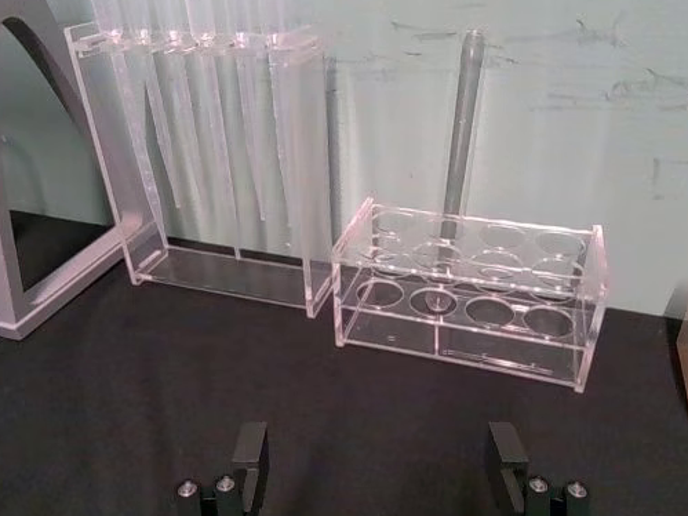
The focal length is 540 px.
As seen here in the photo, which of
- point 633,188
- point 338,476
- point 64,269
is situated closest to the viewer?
point 338,476

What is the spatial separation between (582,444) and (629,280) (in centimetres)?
13.7

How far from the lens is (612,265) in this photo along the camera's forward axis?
0.366 meters

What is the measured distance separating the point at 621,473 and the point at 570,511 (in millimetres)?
170

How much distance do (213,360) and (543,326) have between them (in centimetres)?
21.2

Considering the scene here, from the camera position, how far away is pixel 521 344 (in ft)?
1.124

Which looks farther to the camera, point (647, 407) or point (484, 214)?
point (484, 214)

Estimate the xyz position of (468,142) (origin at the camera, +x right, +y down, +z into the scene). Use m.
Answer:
(0.082, -0.076, 0.357)

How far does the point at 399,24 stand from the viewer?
0.335 metres

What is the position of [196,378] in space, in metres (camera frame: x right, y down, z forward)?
(-0.090, 0.074, 0.332)

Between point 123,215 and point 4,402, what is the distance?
0.146m

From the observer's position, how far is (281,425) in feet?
0.982

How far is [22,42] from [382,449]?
345 millimetres

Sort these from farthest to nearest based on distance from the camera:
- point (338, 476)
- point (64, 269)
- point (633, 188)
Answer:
point (64, 269)
point (633, 188)
point (338, 476)

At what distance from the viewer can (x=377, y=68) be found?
354mm

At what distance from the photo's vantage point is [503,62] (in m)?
0.325

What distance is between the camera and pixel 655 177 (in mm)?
328

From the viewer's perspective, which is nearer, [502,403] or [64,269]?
[502,403]

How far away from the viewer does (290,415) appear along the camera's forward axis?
30.5 centimetres

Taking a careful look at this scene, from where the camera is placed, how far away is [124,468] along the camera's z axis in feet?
0.909

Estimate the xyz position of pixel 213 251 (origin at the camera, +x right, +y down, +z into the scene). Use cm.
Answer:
(-11.2, -0.5, 46.5)

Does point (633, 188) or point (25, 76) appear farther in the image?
point (25, 76)

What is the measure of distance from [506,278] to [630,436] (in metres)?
0.124
